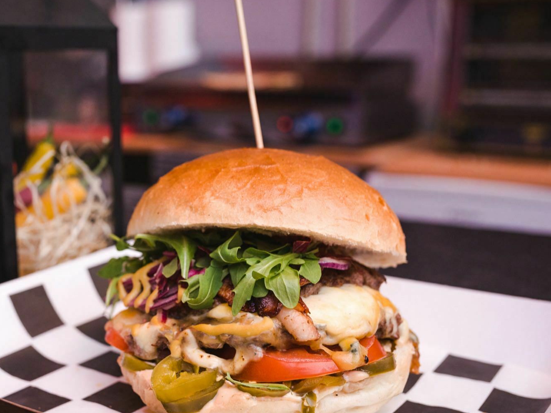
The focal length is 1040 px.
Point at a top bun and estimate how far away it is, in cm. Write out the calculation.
Pixel: (275, 201)
Opposite edges: (151, 187), (398, 218)
Apparent size = √((398 − 151)² + (218 − 187)²) = 249 px
Actual size ≈ 10.2 cm
Depth = focal length × actual size / apparent size = 1040 × 10.2 / 249 = 42.6 cm
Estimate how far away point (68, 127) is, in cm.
53.1
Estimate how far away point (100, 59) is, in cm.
52.3
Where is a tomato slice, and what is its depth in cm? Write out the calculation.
Pixel: (300, 362)
Opposite edges: (234, 377), (383, 350)
Apparent size = √((383 − 234)² + (377 − 350)²) = 151 px
Actual size ≈ 5.9 cm
Depth = focal length × actual size / apparent size = 1040 × 5.9 / 151 = 40.6 cm
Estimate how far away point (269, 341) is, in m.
0.415
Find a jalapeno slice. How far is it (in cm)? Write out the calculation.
Pixel: (183, 386)
Opposite edges: (151, 379), (217, 392)
Apparent size = √((217 − 151)² + (392 − 379)²) = 67 px
Actual size ≈ 2.6 cm
Depth = focal length × actual size / apparent size = 1040 × 2.6 / 67 = 40.4 cm
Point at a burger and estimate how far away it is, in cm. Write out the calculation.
Pixel: (261, 297)
Opposite edges: (117, 240), (417, 369)
Apparent size = √((417 − 117)² + (369 − 240)²) = 327 px
Actual size ≈ 13.2 cm
Depth = focal length × actual size / apparent size = 1040 × 13.2 / 327 = 42.0 cm
